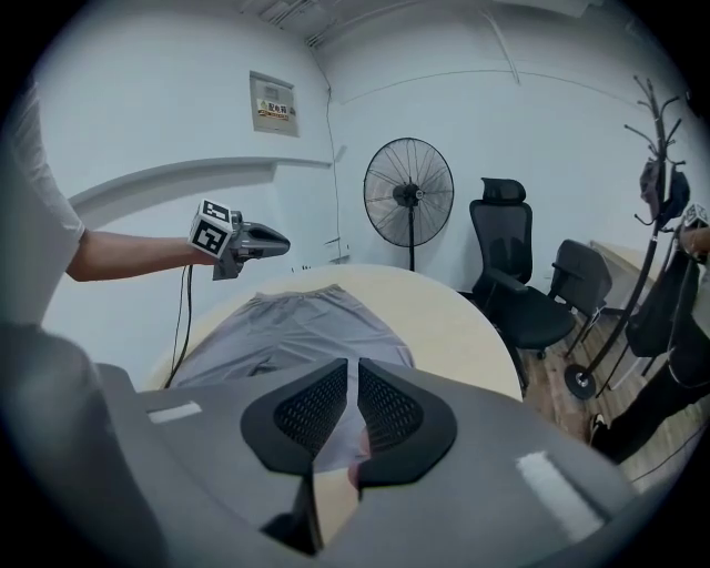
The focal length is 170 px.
Of point (428, 338) and point (429, 143), the shallower in depth is point (428, 338).
From the viewpoint of this photo, point (295, 138) is 107.9 cm away.
The nearer to the camera, of point (276, 295) and point (457, 188), is point (276, 295).
The depth at point (388, 124) is 117.6 cm.
The range from the camera to point (321, 145) is 131.7 cm.
